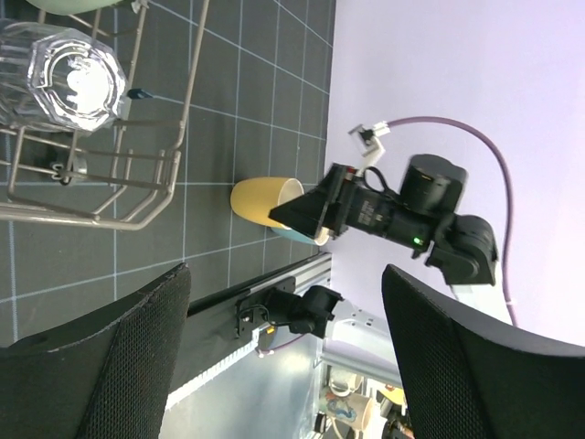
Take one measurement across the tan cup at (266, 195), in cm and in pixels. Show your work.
Real span ~ 7.6 cm
Edges: (263, 224), (269, 176)
Span in pixels = sqrt((269 - 263)**2 + (224 - 176)**2) = 48 px
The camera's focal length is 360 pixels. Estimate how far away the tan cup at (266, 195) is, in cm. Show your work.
Depth = focal length * real span / span in pixels = 360 * 7.6 / 48 = 57.0 cm
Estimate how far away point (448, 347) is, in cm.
7.9
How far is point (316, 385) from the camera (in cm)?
102.0
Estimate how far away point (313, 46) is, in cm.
77.2
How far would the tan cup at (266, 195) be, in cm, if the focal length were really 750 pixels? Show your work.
Depth = focal length * real span / span in pixels = 750 * 7.6 / 48 = 118.8 cm
